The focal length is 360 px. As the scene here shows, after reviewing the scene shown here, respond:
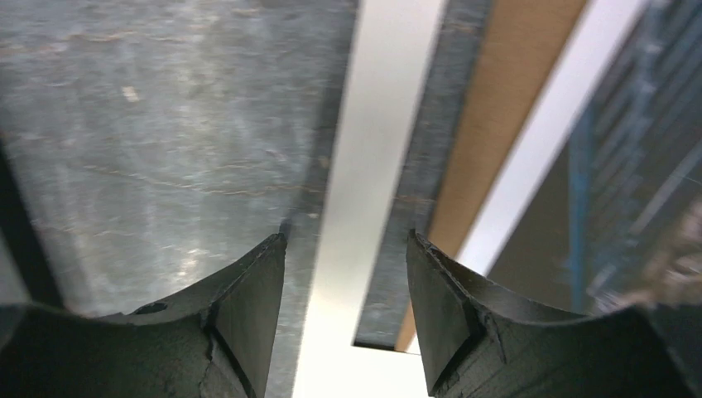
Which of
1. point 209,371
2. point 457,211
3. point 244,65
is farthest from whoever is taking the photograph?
point 457,211

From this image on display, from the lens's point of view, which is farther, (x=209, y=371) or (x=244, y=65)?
(x=244, y=65)

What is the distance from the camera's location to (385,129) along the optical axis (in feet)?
0.427

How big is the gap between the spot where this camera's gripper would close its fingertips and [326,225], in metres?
0.010

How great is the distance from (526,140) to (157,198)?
0.476 feet

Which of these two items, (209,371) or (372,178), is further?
(372,178)

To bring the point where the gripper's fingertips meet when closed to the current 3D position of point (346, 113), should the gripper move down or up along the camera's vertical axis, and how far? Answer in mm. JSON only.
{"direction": "up", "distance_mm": 48}

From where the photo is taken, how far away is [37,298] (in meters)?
0.159

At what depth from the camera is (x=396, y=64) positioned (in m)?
0.120

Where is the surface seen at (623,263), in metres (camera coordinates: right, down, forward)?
(0.120, 0.027, 0.155)

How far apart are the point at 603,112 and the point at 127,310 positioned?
0.221 meters

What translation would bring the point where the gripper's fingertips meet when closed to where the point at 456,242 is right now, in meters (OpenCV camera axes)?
(0.047, 0.001, 0.002)

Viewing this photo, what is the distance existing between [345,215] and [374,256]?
0.024 meters

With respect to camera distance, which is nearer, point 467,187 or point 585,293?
point 467,187

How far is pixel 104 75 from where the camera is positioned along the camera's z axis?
12.2 centimetres

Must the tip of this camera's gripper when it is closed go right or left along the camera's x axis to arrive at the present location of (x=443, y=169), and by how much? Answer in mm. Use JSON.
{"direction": "right", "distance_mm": 38}

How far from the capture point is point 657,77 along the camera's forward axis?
0.119 metres

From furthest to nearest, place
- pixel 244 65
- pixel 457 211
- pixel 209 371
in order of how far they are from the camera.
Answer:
1. pixel 457 211
2. pixel 244 65
3. pixel 209 371

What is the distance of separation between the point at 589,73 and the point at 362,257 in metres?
0.108

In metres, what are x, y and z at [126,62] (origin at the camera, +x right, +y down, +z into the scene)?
(-0.076, -0.047, 0.121)

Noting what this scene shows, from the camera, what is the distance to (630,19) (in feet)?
0.366

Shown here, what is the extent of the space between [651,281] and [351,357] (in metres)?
0.146

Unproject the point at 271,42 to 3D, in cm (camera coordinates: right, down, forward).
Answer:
(-2.6, -5.2, 11.7)

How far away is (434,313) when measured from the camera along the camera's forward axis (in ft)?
0.333

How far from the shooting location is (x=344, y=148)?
13.4 centimetres

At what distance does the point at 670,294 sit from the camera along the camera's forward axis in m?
0.163
